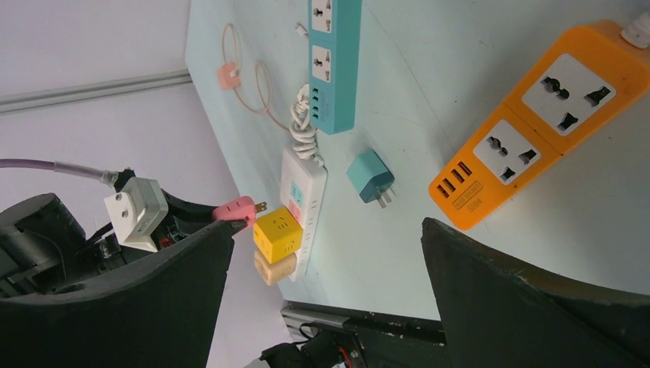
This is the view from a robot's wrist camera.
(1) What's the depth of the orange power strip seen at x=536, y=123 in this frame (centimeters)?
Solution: 19.6 cm
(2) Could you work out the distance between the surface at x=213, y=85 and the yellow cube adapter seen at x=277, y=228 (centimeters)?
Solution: 43.0 cm
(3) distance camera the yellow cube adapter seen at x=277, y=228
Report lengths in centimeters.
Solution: 52.8 cm
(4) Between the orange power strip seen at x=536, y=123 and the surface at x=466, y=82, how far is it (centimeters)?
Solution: 7.7 cm
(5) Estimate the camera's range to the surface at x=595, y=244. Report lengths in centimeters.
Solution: 22.0 cm
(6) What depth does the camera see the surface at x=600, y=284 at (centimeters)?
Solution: 22.5 cm
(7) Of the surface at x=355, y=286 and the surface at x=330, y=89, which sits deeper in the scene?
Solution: the surface at x=355, y=286
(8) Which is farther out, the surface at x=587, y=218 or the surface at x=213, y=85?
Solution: the surface at x=213, y=85
